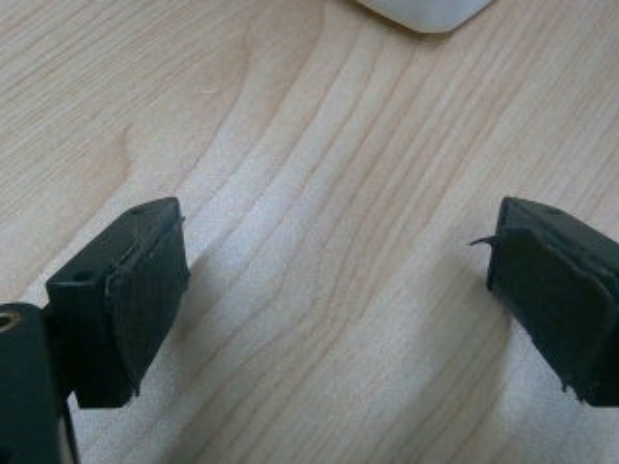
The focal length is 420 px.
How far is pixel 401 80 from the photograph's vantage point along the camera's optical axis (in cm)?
13.4

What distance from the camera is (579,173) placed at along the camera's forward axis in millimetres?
120

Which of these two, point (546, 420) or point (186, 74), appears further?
point (186, 74)

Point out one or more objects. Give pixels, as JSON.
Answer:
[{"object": "white box", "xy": [426, 10]}]

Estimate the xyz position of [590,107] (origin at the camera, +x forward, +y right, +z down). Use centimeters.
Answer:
(13.1, 8.8, -3.9)

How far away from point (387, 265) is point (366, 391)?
1.23 inches

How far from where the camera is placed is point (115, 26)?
14.4 cm

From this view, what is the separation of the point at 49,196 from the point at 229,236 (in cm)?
5.3

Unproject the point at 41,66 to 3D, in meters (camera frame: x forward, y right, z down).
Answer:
(0.136, -0.088, -0.054)

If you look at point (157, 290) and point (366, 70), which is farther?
point (366, 70)

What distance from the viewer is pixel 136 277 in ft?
0.23

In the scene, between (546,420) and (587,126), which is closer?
(546,420)

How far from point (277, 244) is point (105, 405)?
0.06 meters

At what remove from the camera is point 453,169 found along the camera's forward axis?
0.395 feet

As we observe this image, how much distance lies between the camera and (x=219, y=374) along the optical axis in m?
0.10

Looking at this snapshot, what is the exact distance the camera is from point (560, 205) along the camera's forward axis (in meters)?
0.12

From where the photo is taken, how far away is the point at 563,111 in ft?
0.43

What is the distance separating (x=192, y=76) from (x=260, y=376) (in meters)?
0.10
